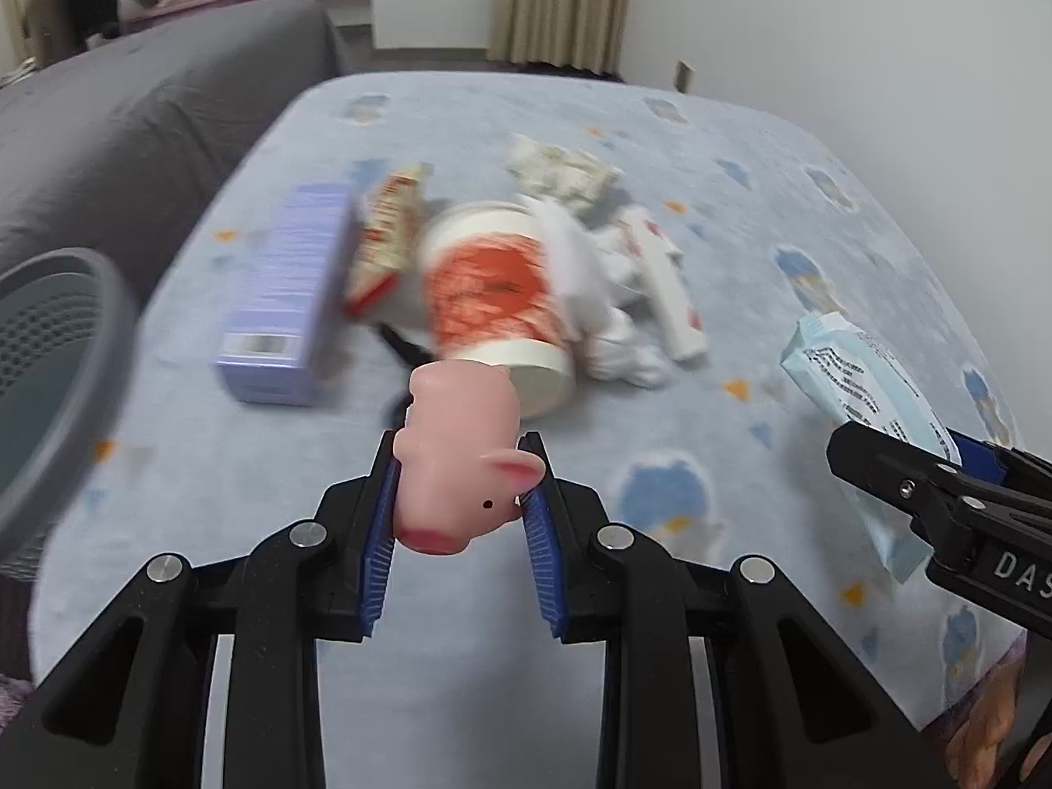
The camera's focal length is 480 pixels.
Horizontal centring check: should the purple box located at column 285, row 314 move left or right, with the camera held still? Right
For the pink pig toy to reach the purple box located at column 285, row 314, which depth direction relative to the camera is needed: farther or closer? Farther
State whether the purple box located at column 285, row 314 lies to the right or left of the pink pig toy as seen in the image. Left
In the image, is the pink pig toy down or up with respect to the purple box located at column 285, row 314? Down
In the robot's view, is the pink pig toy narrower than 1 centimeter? Nope
